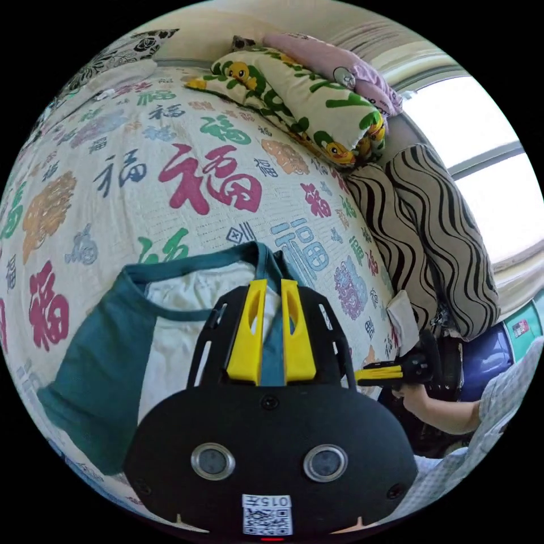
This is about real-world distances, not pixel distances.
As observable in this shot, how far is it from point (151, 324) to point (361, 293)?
1.680 ft

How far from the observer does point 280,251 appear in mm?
289

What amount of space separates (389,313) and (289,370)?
2.334ft

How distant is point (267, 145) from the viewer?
381 millimetres

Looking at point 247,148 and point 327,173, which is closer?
point 247,148

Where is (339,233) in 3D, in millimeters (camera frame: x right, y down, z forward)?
(202, -133, 454)

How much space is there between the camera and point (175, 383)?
0.153 meters

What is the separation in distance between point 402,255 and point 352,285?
42.5 centimetres

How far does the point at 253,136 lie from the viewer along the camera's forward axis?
35.8 cm

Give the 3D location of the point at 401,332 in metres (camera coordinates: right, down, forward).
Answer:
(0.600, 0.259, 0.578)

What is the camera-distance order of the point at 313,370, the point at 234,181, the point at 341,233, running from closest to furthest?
the point at 313,370, the point at 234,181, the point at 341,233

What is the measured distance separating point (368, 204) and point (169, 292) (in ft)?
2.567

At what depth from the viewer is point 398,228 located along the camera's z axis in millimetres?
563

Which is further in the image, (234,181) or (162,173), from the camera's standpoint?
(234,181)

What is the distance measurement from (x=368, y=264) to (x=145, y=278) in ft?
2.098

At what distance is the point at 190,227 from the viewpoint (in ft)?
0.697

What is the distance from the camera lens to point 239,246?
0.780ft

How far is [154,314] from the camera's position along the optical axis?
160mm

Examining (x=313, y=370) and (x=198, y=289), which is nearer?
(x=313, y=370)

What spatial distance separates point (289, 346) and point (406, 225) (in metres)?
0.787

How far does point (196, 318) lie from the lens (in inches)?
7.37

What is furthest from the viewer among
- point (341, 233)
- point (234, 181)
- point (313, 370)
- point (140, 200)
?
point (341, 233)

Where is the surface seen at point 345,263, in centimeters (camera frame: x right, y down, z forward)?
(20.8, -4.0, 43.1)
